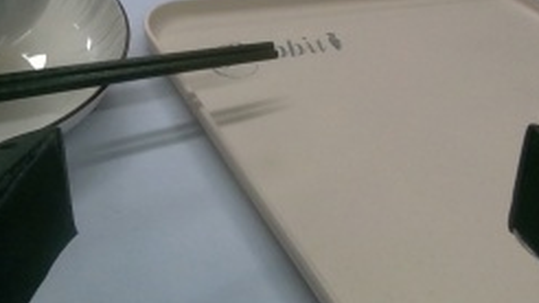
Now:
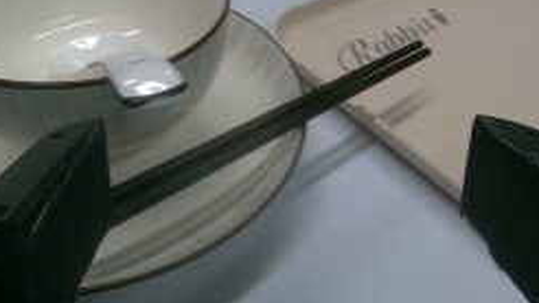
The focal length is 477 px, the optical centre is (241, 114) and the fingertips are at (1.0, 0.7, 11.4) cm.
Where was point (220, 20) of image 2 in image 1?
out of view
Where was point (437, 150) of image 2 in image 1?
[259, 156]
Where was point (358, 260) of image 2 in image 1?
[122, 237]
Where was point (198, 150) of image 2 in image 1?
out of view
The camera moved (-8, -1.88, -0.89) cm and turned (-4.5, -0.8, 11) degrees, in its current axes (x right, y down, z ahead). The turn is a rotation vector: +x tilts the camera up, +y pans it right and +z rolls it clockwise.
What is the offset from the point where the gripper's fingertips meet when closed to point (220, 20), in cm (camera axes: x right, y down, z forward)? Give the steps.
Match in image 1: out of view, so can't triangulate
Estimated depth: about 17.3 cm
Right of the camera = (x - centre x) * depth / focal length = (220 - 241) * 17.3 / 477 = -0.8 cm
Down from the camera = (y - centre y) * depth / focal length = (20 - 114) * 17.3 / 477 = -3.4 cm
Offset = (right, down, depth) - fingertips = (-0.8, -3.4, 17.3) - (1.0, 0.7, 11.4) = (-1.8, -4.1, 5.9) cm
Between the fingers? no
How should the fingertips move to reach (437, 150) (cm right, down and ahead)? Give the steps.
Match in image 1: (259, 156)
Lens distortion: small
With the camera's turn undone = (259, 156) rotated by (4.5, 0.8, -11) degrees = (270, 114)
Parallax in x = 270 - 437 = -167 px
Pixels from centre = 270 - 241 = 29 px
Depth = (focal length * move right - pixels from centre * move ahead) / parallax = (477 * (-8) - 29 * (-0.89)) / (-167) = (-3816 - (-25.81)) / (-167) = -3790.19 / (-167) = 22.7 cm
Right of the camera = (x - centre x) * depth / focal length = (437 - 241) * 22.7 / 477 = 9.3 cm
Down from the camera = (y - centre y) * depth / focal length = (150 - 114) * 22.7 / 477 = 1.7 cm
Offset = (right, down, depth) - fingertips = (9.3, 1.7, 22.7) - (1.0, 0.7, 11.4) = (8.3, 1.0, 11.3) cm
Between the fingers? no
